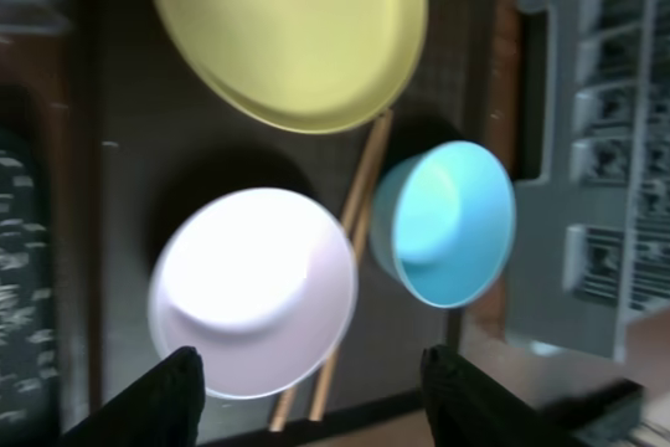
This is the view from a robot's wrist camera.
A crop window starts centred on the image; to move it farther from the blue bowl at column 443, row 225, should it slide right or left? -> left
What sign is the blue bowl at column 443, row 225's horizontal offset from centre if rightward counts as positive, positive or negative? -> positive
